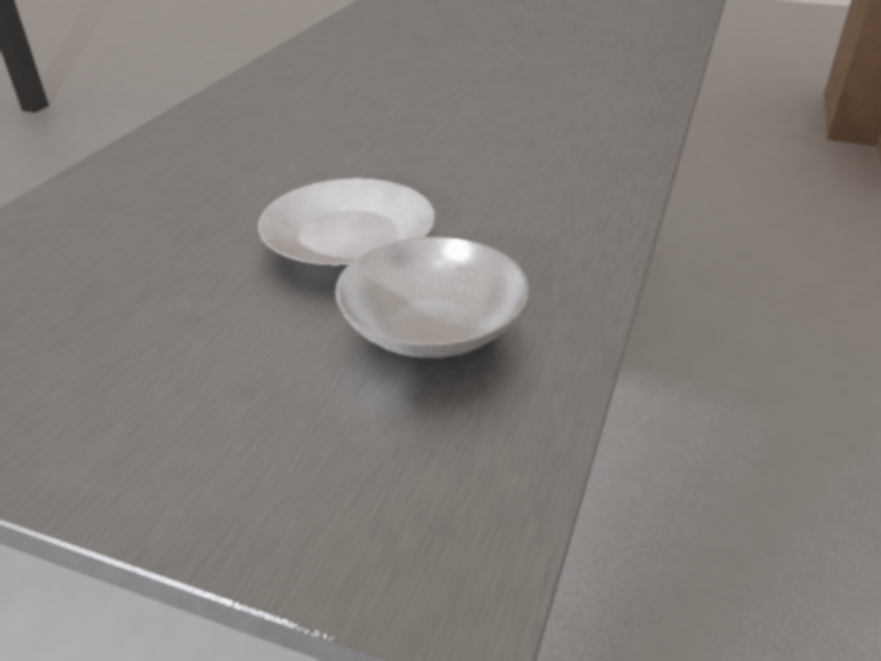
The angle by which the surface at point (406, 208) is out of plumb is 62 deg.
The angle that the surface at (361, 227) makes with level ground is 0 deg.
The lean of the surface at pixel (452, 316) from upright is 90 deg.
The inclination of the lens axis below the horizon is 37 deg.
